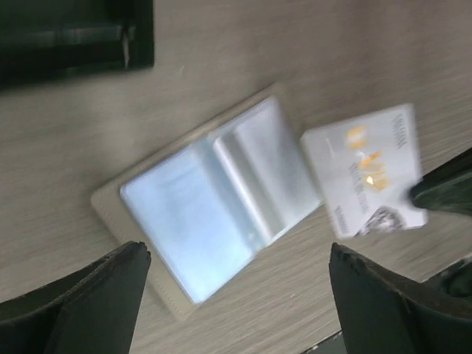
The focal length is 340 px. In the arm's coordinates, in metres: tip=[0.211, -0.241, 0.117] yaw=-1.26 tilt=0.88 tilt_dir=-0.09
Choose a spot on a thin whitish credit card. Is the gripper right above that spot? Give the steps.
Thin whitish credit card: at (363, 157)
Where the gripper would land: (183, 225)
Offset right in the image ≈ 0.079 m
Offset up in the image ≈ 0.043 m
Image right, in the arm's axes = (cos(yaw), sin(yaw)) = (cos(-1.26), sin(-1.26)) = (0.306, -0.952)
Image up, in the arm's axes = (-sin(yaw), cos(yaw)) = (0.952, 0.306)
Move = offset right · image right + offset up · image up = 0.079 · (0.306, -0.952) + 0.043 · (0.952, 0.306) = (0.065, -0.062) m
New position = tip + move = (0.211, -0.241) + (0.065, -0.062) = (0.276, -0.303) m
Distance to move = √(0.065² + (-0.062)²) = 0.090 m
Lined up (within 0.02 m)? 0.090 ≥ 0.02, so no
